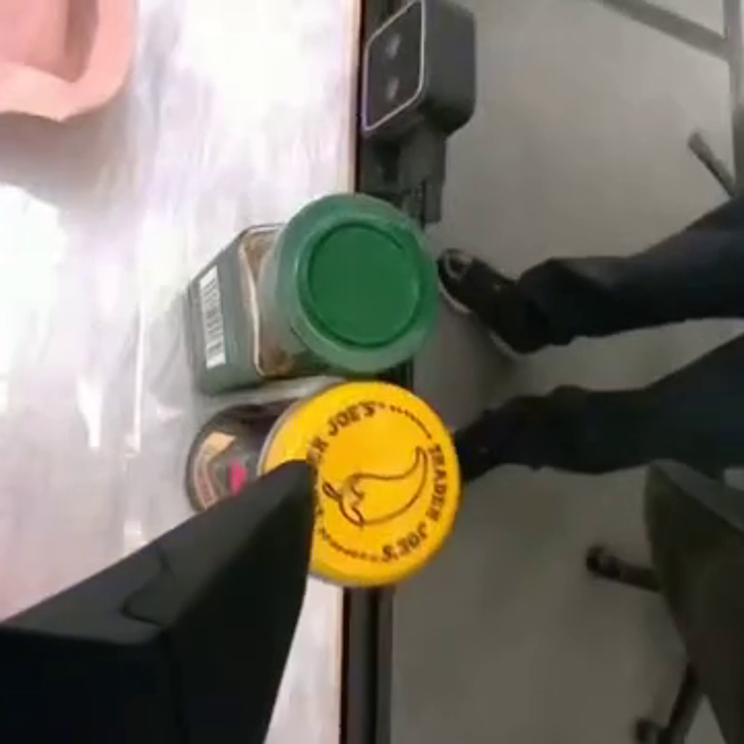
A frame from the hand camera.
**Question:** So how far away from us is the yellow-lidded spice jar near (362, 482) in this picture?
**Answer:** Roughly 14.5 cm from the viewpoint.

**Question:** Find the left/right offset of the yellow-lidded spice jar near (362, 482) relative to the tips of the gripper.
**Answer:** 2.4 cm to the left.

